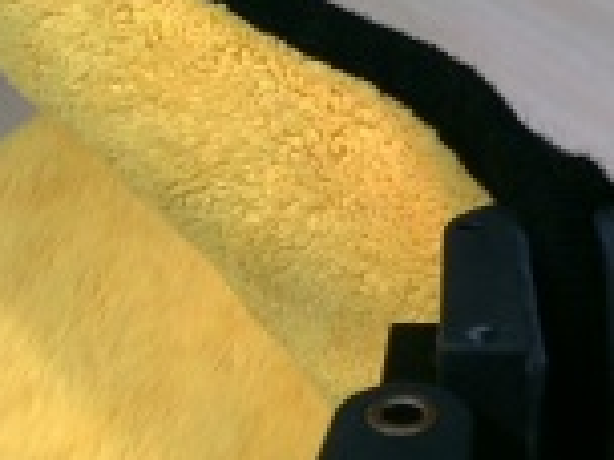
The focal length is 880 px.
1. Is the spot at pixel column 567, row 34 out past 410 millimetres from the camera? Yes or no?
no
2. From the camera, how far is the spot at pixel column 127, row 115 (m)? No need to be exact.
0.15 metres
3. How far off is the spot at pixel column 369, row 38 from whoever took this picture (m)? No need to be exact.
0.12 metres
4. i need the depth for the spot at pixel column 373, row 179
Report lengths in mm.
110 millimetres
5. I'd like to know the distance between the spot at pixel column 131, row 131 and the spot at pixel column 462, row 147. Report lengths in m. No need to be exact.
0.07 metres
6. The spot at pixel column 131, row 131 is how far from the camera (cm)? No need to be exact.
15 centimetres
